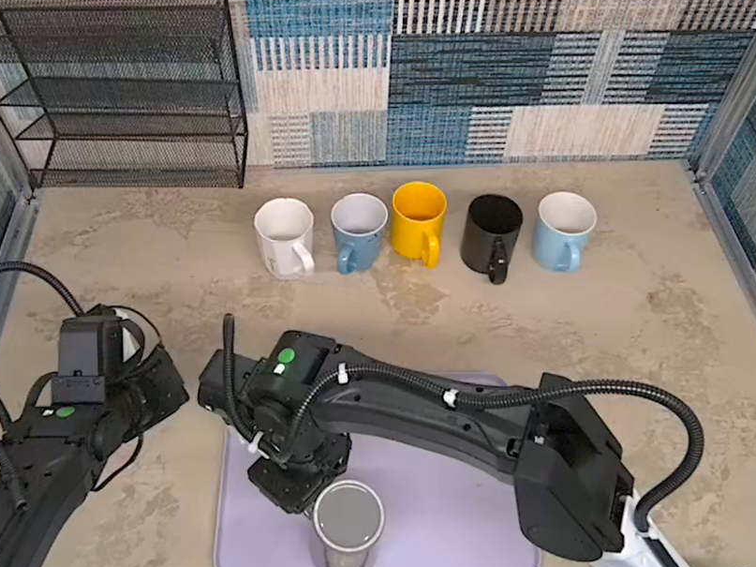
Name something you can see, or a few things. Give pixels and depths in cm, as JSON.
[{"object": "teal dotted floral mug", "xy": [359, 218], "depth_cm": 107.0}, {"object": "yellow mug", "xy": [418, 211], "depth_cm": 104.7}, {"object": "black mug", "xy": [491, 228], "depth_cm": 102.4}]
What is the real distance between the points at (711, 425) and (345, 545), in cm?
53.3
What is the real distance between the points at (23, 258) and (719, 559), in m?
1.063
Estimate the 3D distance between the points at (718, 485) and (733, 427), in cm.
9.0
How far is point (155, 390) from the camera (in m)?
0.775
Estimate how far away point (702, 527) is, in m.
0.854
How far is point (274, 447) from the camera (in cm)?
71.6
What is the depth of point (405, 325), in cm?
103.7
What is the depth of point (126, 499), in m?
0.882
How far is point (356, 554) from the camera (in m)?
0.734
